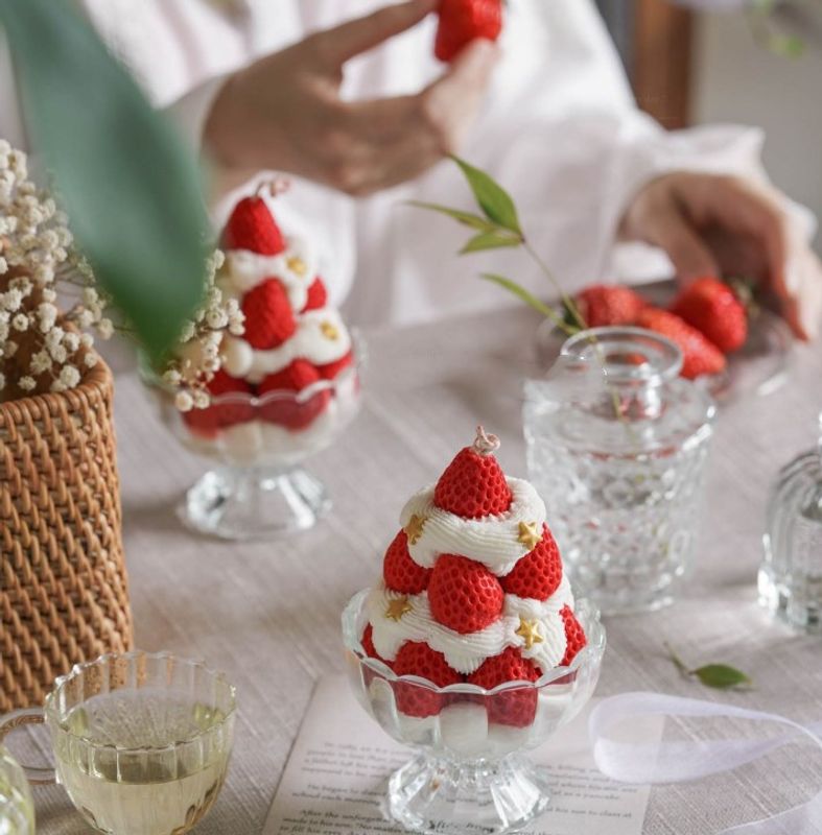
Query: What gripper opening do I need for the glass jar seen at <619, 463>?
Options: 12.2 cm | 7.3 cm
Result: 7.3 cm
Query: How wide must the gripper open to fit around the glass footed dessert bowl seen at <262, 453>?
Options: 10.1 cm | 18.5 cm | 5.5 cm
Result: 10.1 cm
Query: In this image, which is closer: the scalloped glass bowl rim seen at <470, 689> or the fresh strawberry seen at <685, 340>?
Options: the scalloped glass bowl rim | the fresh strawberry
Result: the scalloped glass bowl rim
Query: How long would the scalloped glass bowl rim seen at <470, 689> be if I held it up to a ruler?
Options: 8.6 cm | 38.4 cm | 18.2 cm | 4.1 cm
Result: 8.6 cm
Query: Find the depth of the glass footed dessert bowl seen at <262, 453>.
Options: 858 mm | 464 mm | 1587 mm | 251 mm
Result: 858 mm
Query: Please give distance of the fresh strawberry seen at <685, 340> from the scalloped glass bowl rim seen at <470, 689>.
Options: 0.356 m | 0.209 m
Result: 0.356 m
